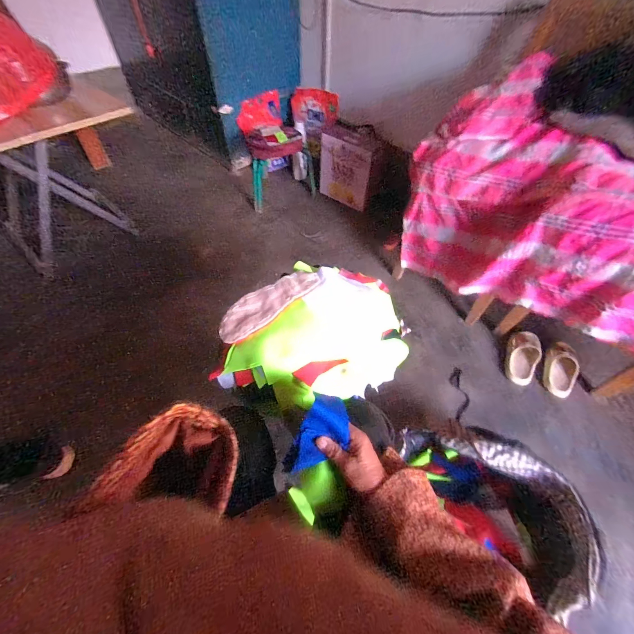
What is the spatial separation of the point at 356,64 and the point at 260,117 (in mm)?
544

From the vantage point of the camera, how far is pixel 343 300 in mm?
585

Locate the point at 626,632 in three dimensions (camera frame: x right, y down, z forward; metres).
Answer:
(0.687, 0.701, 0.674)

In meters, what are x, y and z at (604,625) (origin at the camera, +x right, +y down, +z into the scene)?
(0.645, 0.691, 0.681)

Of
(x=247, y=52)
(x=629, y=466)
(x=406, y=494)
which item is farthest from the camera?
(x=247, y=52)

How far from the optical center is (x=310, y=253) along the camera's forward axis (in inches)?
61.34

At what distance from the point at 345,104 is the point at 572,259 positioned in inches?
56.63

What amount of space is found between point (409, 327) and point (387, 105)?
3.900 ft

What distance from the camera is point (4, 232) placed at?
111.5 centimetres

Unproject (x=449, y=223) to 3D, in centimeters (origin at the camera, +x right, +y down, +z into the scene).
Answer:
(42.2, -29.6, 96.9)

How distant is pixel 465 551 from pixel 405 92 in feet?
5.803

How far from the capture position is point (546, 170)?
73.7 cm

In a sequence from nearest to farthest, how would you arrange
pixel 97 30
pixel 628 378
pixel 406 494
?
pixel 406 494 < pixel 628 378 < pixel 97 30

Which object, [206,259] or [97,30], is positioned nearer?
[206,259]

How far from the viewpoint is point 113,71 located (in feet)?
6.196

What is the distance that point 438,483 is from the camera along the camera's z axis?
81.4 cm

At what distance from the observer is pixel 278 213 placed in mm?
1624

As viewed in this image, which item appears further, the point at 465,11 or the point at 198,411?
the point at 465,11

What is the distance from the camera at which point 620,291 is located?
0.671m

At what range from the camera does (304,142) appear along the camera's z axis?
1538mm

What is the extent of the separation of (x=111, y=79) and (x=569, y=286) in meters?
2.653

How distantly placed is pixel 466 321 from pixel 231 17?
5.555 feet
